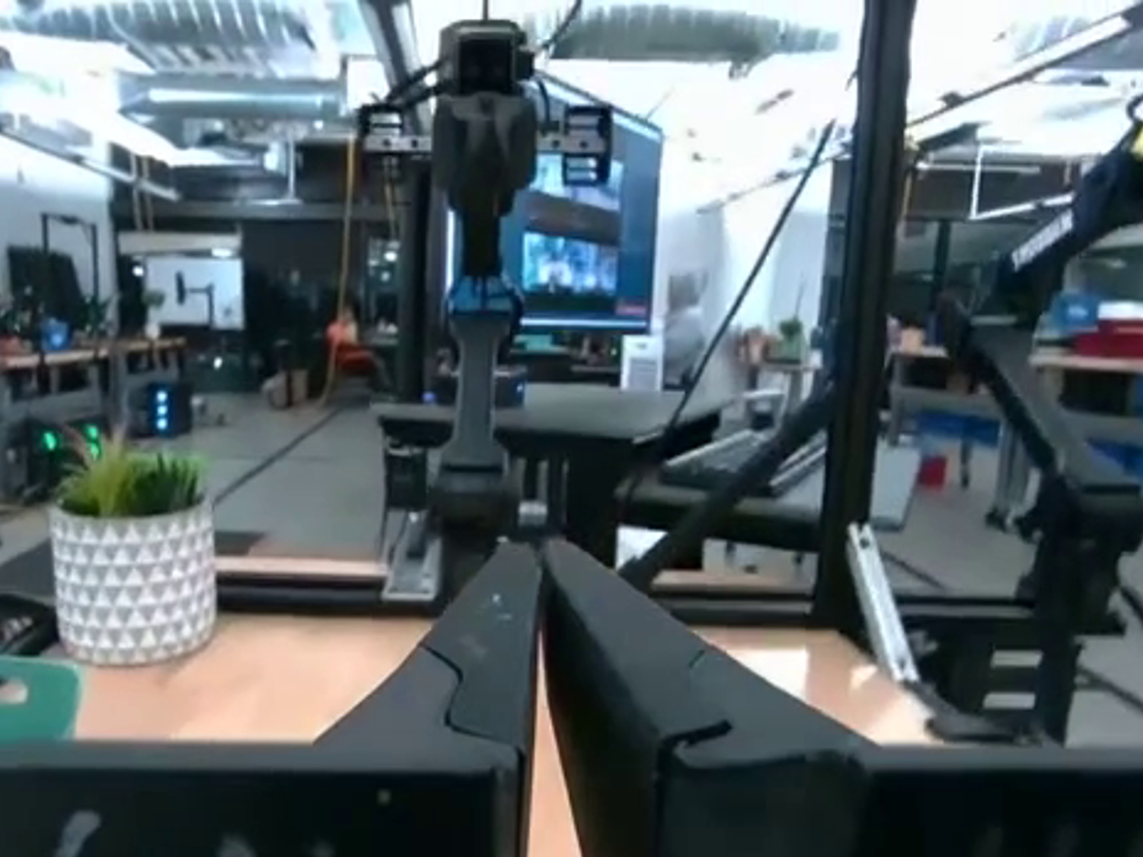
<question>Please say which way the potted plant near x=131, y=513 must be moved horizontally for it to be centred in this photo.</question>
<answer>right</answer>
<question>Is the potted plant thinner than 9.5 cm in width? Yes or no?</question>
<answer>no</answer>
